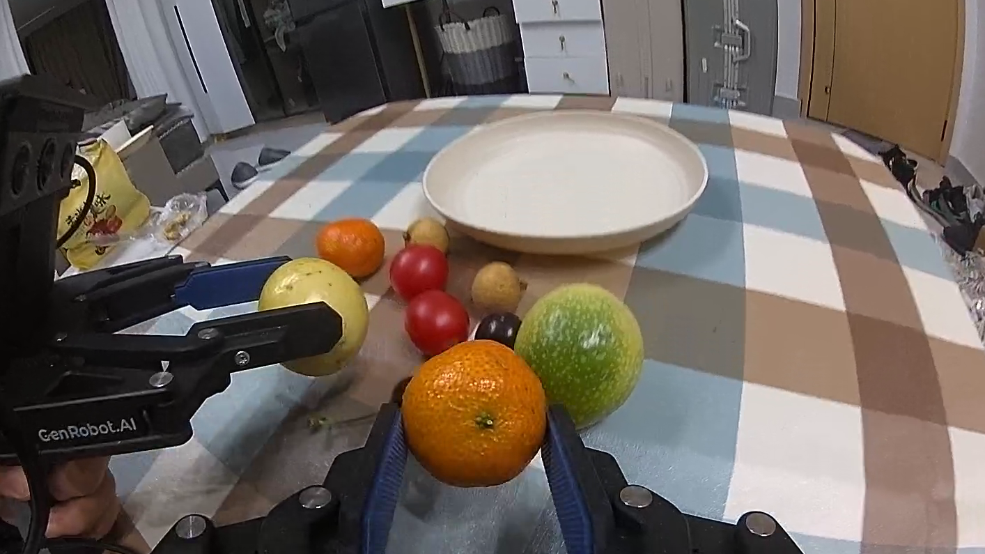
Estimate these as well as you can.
**Width of the orange please. I need it in mm. Tell me briefly.**
It's about 42 mm across.

**What's the range from the camera to the orange in mm? Tell me briefly.**
111 mm or so.

